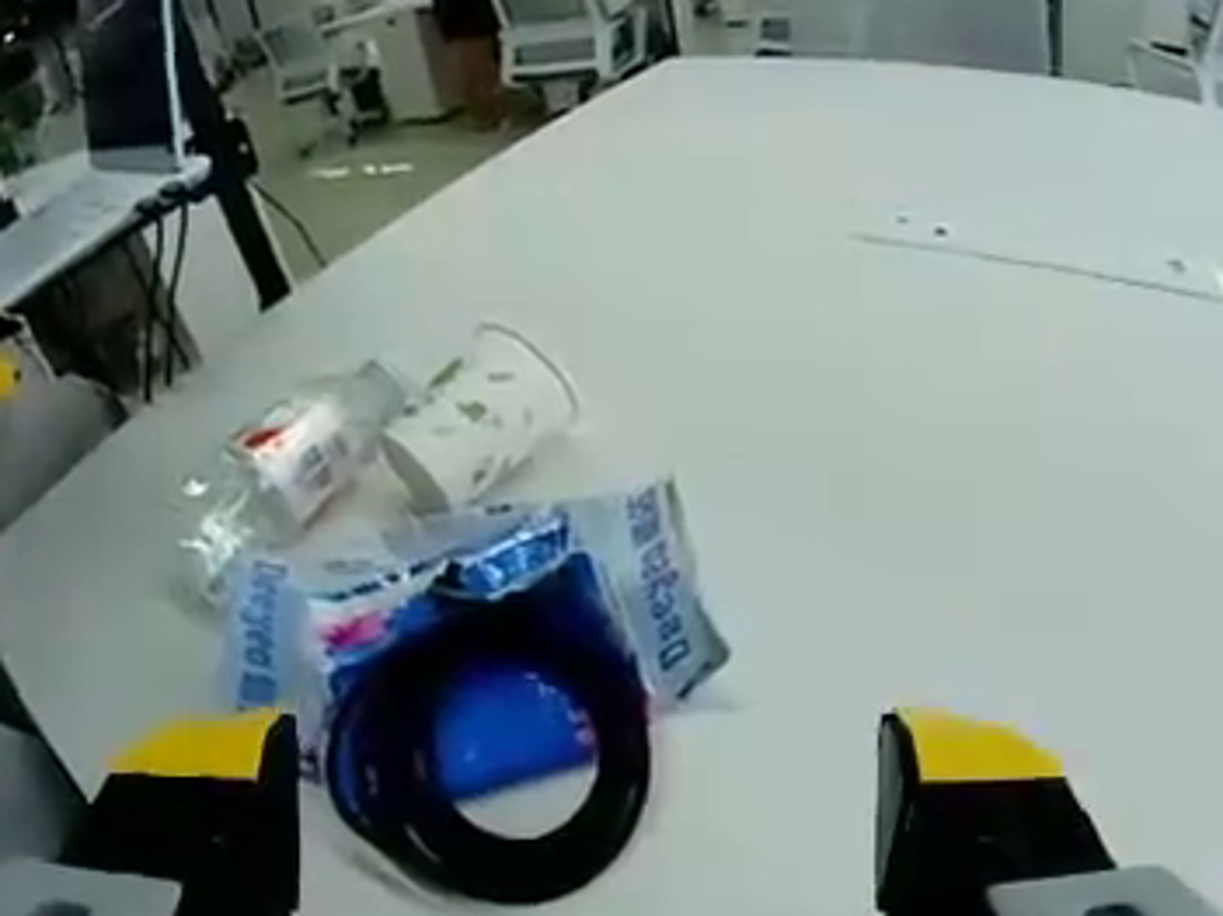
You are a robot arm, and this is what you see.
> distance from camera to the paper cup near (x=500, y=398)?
34.2 centimetres
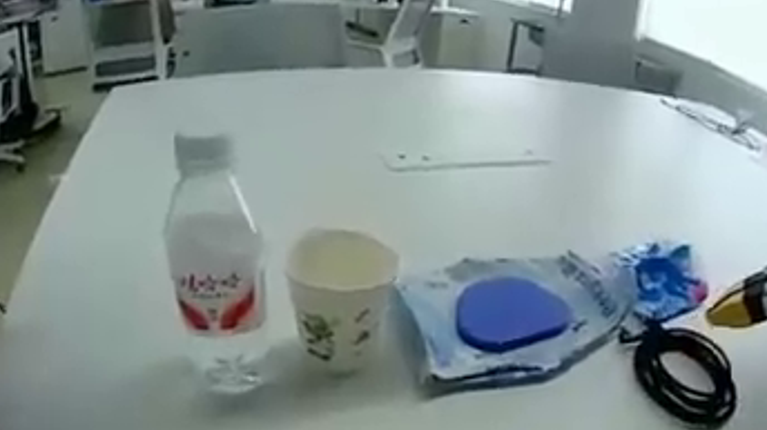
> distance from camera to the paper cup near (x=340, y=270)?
32.3 centimetres
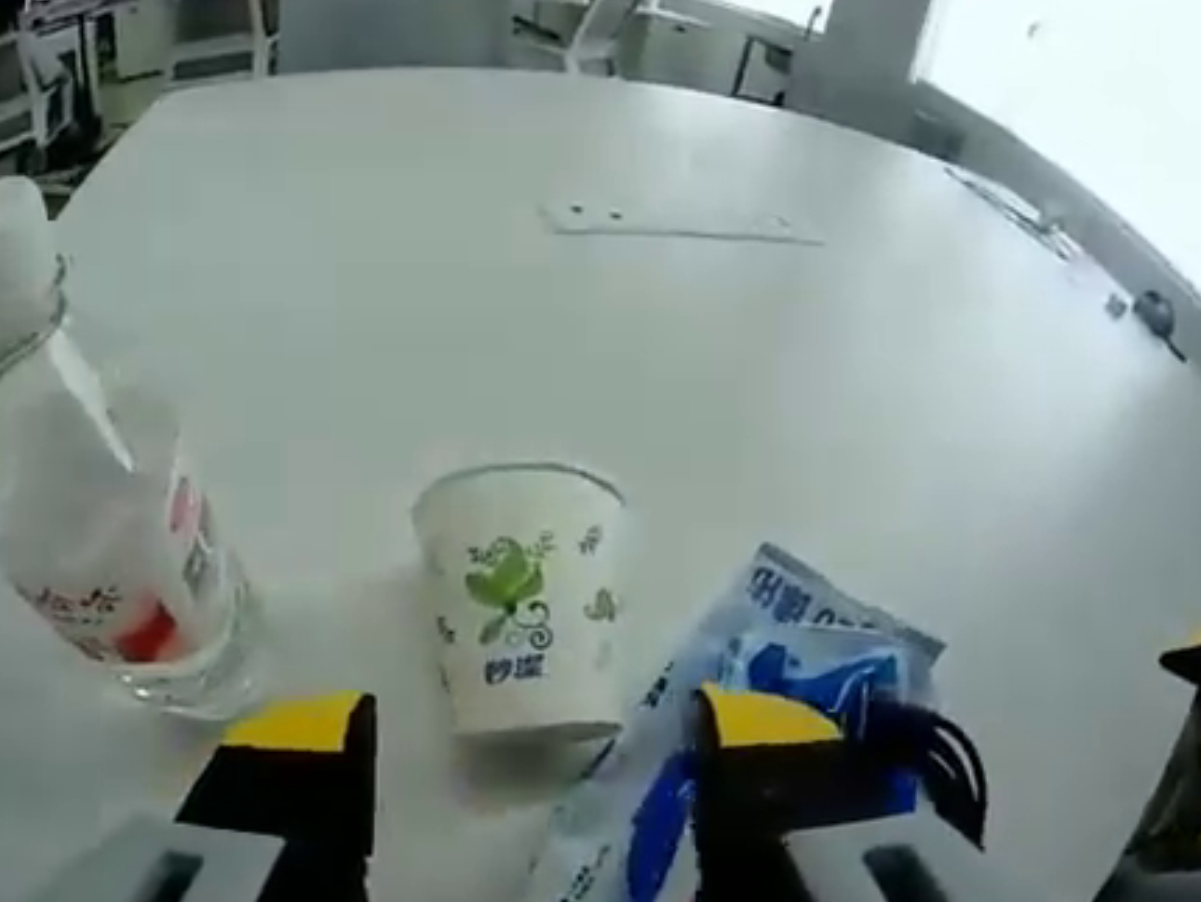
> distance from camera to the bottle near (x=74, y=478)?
8.4 centimetres
